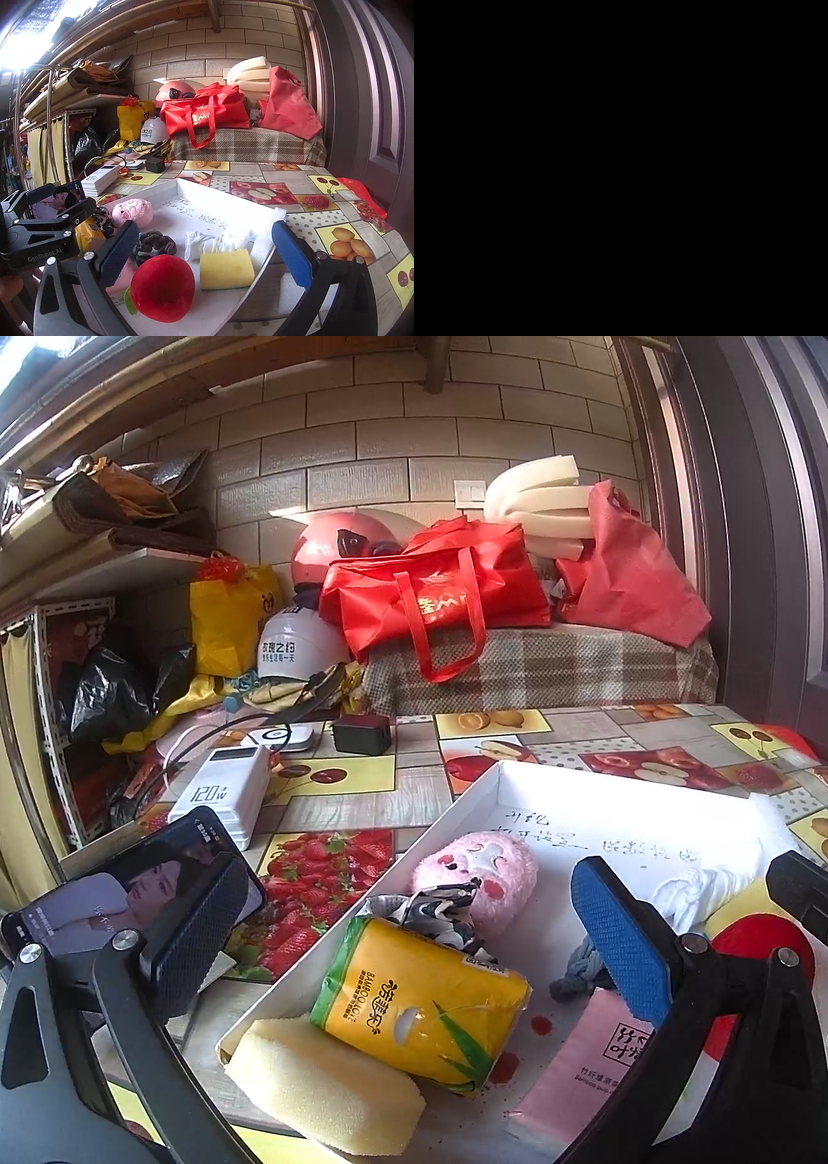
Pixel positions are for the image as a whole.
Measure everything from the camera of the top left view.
Is the pink plush toy at (131,212) more distant from the camera than 40 cm?
nope
So how far away from us is the white foam tray at (227,199) in this picture? In cm, please. No need to be exact.
26
What's the depth to the table at (297,178)? In cm, please. No need to be exact.
44
How much larger is the depth of the rolled white cloth at (217,243) than that of the red plush apple at (163,287)? In cm, please. No need to be exact.
8
What distance is there between the pink plush toy at (131,212) and the table at (297,178)? In cm, please. No need to be exact.
46
Depth estimate for the yellow sponge block at (226,269), please. In cm, please. No need to be exact.
15
What's nearer the camera in this picture, pixel (71,135) or pixel (342,187)?
pixel (342,187)
